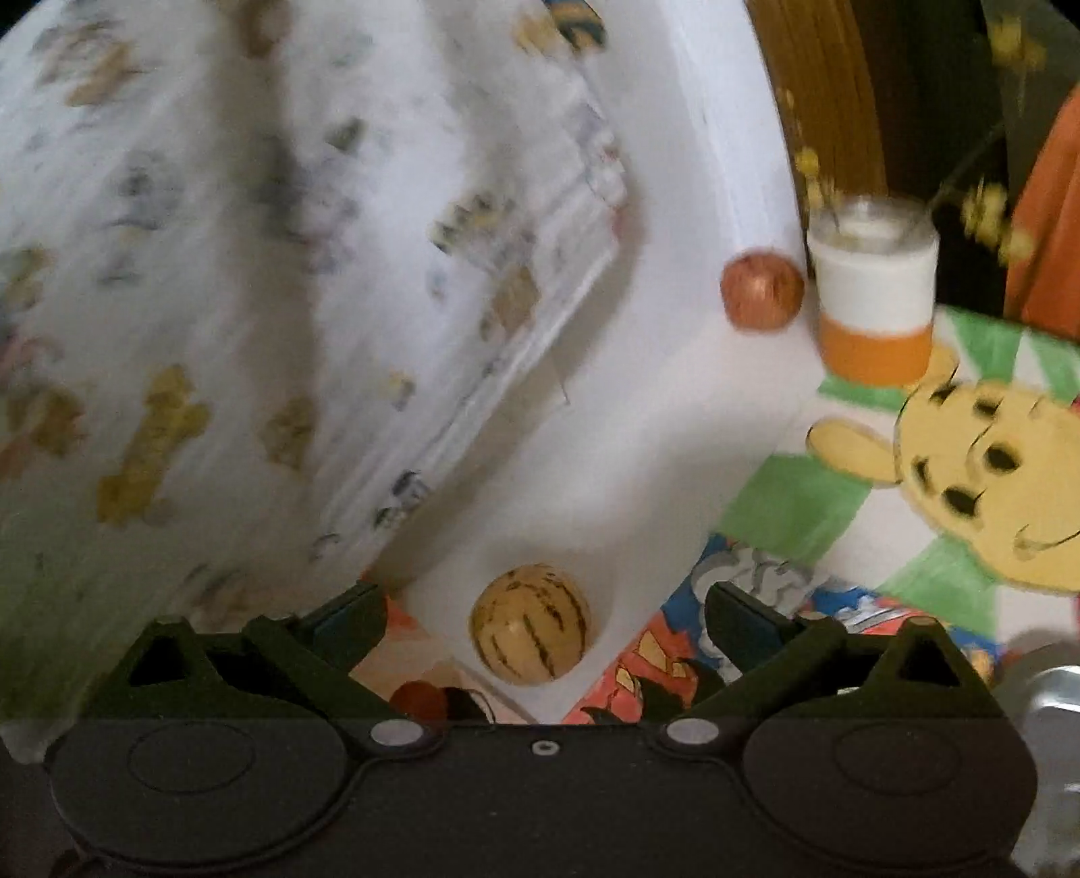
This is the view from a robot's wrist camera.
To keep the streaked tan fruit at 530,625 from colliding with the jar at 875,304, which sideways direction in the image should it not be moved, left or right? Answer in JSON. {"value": "right"}
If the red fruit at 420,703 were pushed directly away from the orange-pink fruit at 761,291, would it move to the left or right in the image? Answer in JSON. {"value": "left"}
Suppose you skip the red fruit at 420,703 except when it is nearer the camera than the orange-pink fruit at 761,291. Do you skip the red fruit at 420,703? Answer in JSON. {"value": "no"}
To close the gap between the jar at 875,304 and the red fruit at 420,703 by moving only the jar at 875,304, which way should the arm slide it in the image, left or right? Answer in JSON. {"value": "left"}
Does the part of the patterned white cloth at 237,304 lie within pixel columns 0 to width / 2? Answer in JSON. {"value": "yes"}
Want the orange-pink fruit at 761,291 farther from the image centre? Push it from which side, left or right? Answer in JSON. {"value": "left"}
